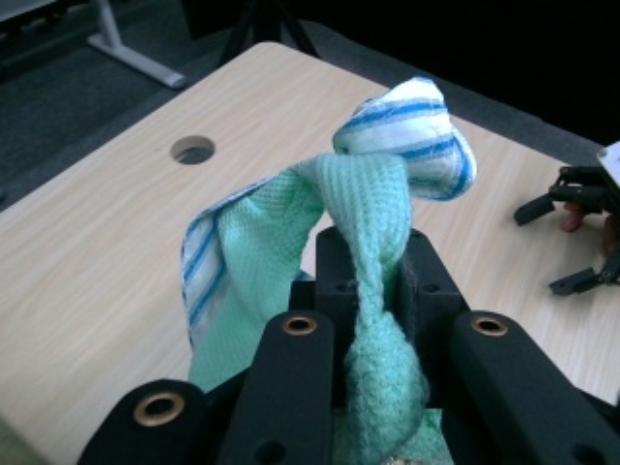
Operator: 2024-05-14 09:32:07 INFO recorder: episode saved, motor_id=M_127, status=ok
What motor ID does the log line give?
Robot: M_127
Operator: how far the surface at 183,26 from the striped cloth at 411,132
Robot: Close to 85.7 in.
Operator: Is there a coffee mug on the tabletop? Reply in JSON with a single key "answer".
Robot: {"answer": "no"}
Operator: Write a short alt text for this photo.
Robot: A black gripper holds up a mint green cloth with a blue-striped side above a light wood table.
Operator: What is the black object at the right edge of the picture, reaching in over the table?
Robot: It looks like another black gripper with two jaws, with someone's fingers visible beside it.
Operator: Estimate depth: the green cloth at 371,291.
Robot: The camera is 3.3 in from the green cloth at 371,291.
